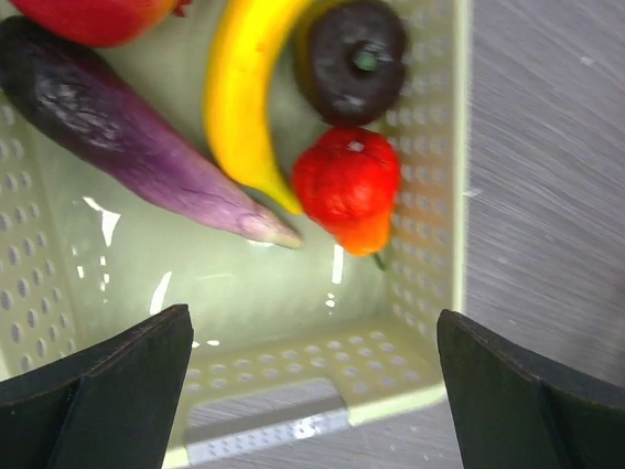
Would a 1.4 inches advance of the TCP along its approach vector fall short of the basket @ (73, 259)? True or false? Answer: true
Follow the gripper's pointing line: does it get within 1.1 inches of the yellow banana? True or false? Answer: false
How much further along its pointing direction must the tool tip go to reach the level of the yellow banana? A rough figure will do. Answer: 5 inches
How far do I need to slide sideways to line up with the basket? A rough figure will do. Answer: left 5 inches
